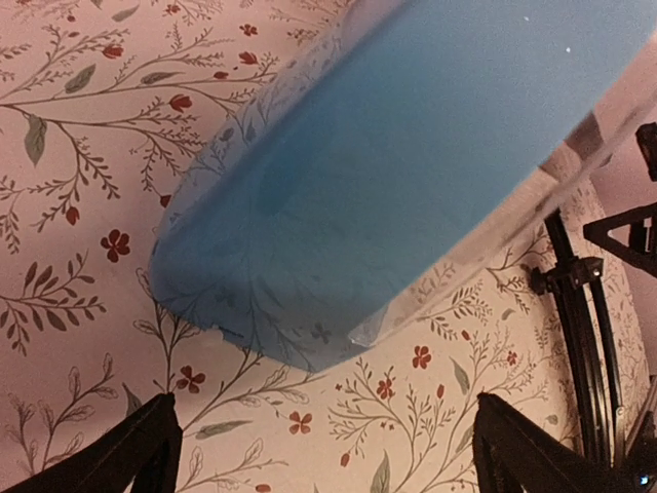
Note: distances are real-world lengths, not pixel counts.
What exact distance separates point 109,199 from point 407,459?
235 millimetres

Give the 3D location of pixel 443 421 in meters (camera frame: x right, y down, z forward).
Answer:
(0.081, 0.123, 0.209)

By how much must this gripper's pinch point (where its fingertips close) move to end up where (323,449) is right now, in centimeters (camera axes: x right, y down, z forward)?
(-0.1, 6.3, 7.7)

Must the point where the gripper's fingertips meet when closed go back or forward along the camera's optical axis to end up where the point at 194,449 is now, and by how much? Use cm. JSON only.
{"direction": "forward", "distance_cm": 5.0}

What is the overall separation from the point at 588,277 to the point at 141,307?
35.1 cm

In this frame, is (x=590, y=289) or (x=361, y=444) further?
(x=590, y=289)

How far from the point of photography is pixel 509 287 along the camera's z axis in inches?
11.30

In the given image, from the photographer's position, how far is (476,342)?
0.806 ft

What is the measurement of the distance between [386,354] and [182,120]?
19.7 cm

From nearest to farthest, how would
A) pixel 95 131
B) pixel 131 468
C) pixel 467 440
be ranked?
pixel 131 468, pixel 95 131, pixel 467 440

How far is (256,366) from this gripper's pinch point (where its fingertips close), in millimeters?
88

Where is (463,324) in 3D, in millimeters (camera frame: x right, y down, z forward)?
(104, 62, 246)

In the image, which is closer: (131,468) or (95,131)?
(131,468)

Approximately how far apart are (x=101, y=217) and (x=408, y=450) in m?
0.227

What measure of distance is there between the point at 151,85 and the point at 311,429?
0.237m

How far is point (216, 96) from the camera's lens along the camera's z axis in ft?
0.726

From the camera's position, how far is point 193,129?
0.205 metres

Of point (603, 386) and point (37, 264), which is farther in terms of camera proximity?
point (603, 386)

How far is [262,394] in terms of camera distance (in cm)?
16.9

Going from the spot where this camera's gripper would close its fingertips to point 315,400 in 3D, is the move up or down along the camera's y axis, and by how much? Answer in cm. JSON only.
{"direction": "down", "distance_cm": 3.5}

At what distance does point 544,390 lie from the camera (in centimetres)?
26.5

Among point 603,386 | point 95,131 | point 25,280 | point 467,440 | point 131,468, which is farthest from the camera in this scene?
point 603,386

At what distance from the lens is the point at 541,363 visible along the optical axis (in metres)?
0.275

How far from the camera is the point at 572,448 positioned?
26.0 cm

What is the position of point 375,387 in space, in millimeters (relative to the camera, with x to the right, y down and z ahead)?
(30, 88, 197)

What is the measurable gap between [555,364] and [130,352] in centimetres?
36.1

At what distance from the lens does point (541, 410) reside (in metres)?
0.256
